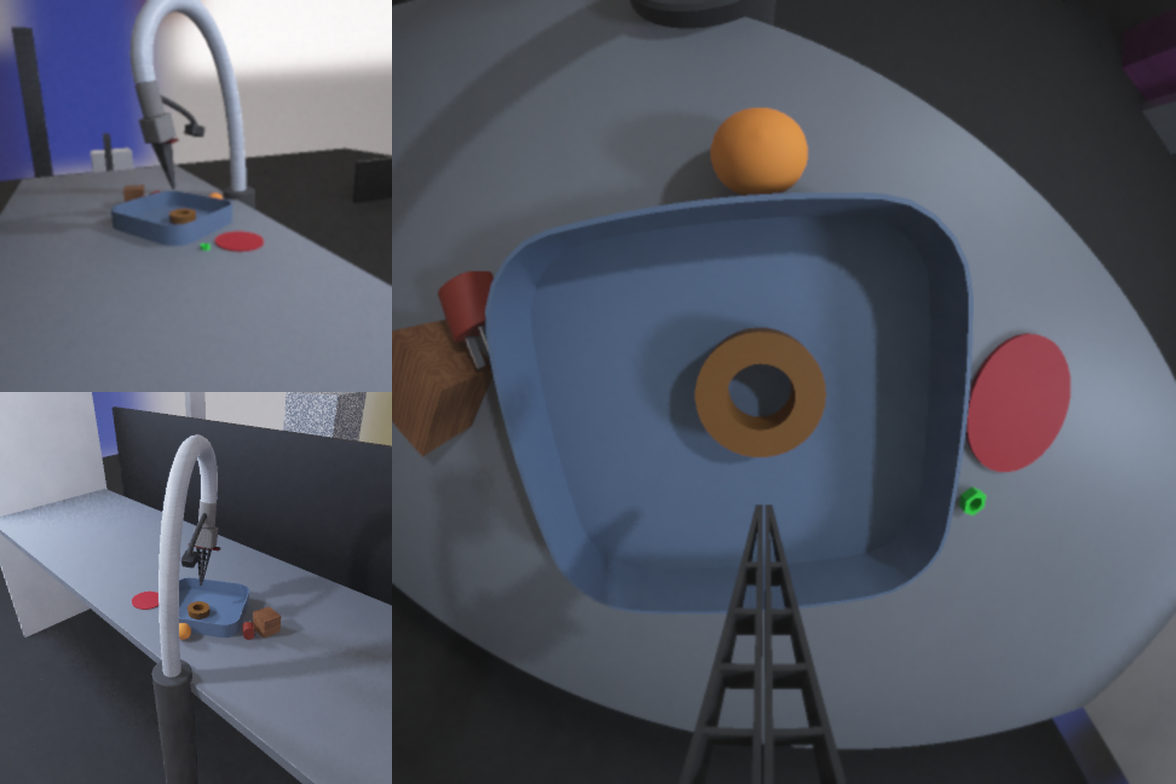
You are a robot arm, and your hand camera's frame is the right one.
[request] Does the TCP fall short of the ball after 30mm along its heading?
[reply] yep
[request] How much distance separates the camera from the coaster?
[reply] 197mm
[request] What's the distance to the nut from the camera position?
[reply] 216mm
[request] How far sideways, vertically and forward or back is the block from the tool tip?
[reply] left by 167mm, then up by 31mm, then forward by 32mm
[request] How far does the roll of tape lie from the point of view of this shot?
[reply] 178mm
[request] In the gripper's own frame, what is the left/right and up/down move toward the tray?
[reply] left by 65mm, then up by 19mm
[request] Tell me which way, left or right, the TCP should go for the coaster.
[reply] right
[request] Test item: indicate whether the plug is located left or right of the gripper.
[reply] left
